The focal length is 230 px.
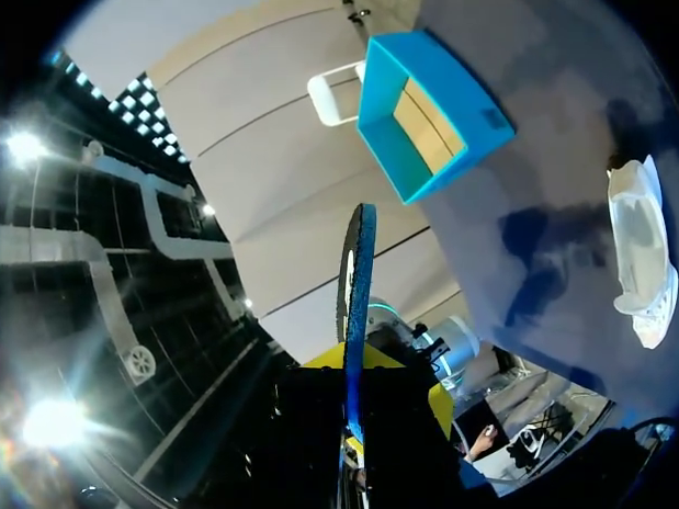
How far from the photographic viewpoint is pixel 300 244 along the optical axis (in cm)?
173.0

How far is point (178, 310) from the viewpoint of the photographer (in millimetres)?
3810

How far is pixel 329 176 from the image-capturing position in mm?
1819

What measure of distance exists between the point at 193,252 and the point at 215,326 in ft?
5.987

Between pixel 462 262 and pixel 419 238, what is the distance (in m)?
0.910

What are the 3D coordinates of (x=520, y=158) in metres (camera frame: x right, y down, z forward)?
(0.335, -0.184, 0.306)

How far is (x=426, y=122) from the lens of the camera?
52.0 centimetres

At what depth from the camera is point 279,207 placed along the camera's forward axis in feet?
5.957

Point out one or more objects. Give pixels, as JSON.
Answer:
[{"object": "insole", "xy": [354, 286]}]

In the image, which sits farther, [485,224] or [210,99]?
[210,99]

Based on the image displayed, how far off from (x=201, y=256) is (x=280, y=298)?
4.489m

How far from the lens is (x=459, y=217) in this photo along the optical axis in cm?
63.8

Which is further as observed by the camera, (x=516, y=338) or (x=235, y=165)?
(x=235, y=165)

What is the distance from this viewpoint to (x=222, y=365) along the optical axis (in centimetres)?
439.3

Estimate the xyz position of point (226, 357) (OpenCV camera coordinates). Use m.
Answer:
(-2.738, 2.418, 4.665)

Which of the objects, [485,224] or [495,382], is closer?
[485,224]

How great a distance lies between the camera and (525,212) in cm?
36.0

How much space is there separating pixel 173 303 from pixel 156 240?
52.33 inches
